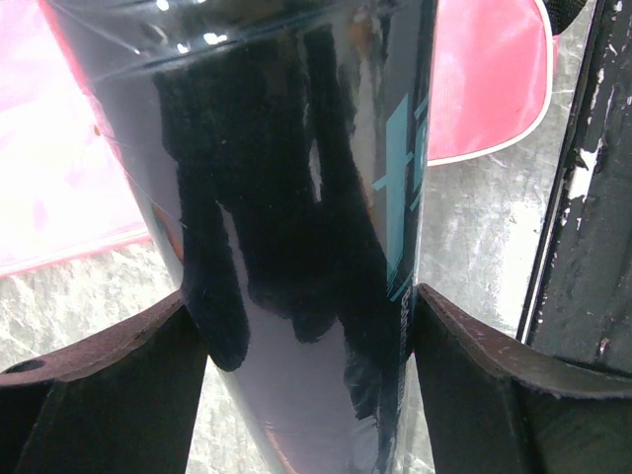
Relative to the camera, pixel [559, 255] sits at a depth of 26.0 cm.
From the lens, pixel [89, 301] is about 33.8 cm away.
Pixel [359, 277] has a depth from the camera of 9.2 cm.
Pixel [113, 350] lies at roughly 8.7 cm from the camera.
The estimated depth of pixel [252, 340] from the camera is 10.3 cm.
The range from the camera to pixel [513, 138] is 23.8 cm.
